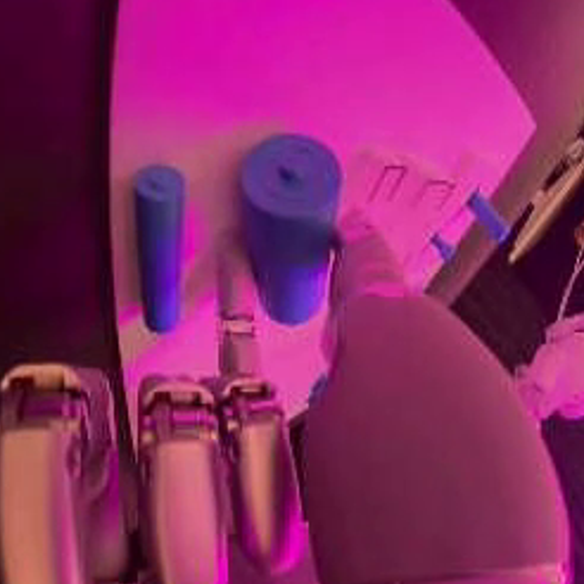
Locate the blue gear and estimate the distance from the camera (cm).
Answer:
Blue gear not visible.
Camera-to-thinner blue peg range?
Answer:
8.7 cm.
